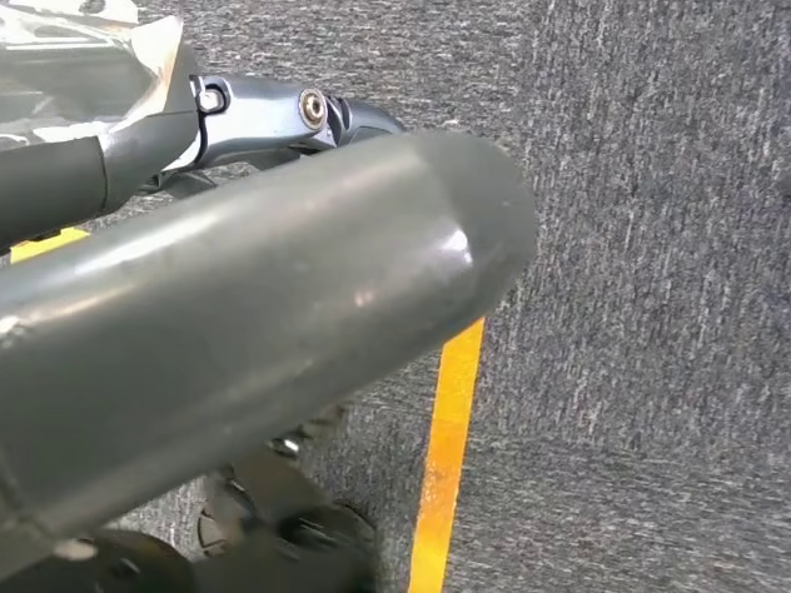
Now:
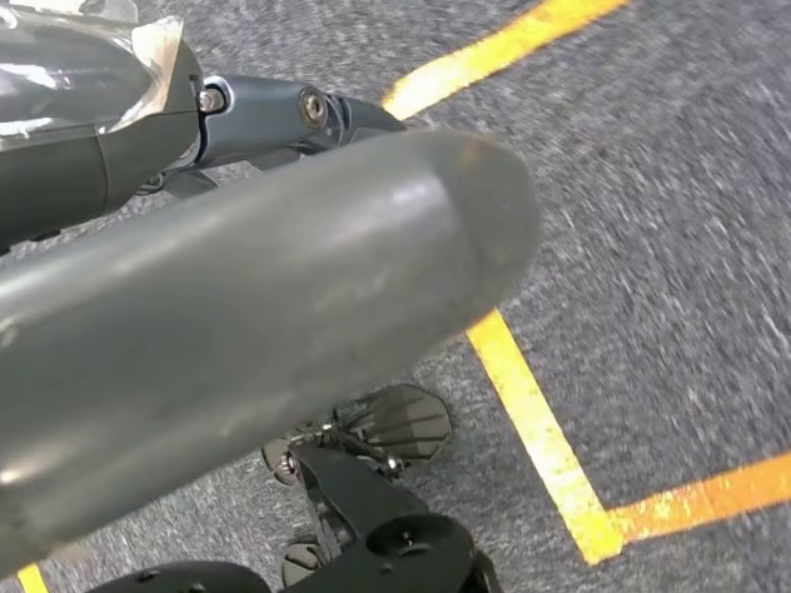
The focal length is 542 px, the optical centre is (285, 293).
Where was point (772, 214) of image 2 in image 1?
[674, 284]
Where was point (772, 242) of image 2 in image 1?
[669, 308]
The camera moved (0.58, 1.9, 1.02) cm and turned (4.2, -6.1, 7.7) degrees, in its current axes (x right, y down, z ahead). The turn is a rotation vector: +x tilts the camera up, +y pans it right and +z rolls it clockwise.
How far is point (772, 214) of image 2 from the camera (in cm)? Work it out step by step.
In image 1: (674, 284)
Lens distortion: small
With the camera's turn undone = (674, 284) rotated by (-4.2, 6.1, -7.7) degrees = (765, 264)
Shift in y = 264 - 214 = 50 px
Pixels from centre = 264 - 293 = -29 px
Depth = (focal length × move down - pixels from centre × move ahead) / shift = (542 × 1.9 - (-29) × 1.02) / 50 = (1029.8 - (-29.58)) / 50 = 1059.38 / 50 = 21.2 cm
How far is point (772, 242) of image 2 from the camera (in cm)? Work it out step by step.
In image 1: (669, 308)
Lens distortion: small
With the camera's turn undone = (669, 308) rotated by (-4.2, 6.1, -7.7) degrees = (765, 290)
Shift in y = 290 - 242 = 48 px
Pixels from centre = 290 - 293 = -3 px
Depth = (focal length × move down - pixels from centre × move ahead) / shift = (542 × 1.9 - (-3) × 1.02) / 48 = (1029.8 - (-3.06)) / 48 = 1032.86 / 48 = 21.5 cm
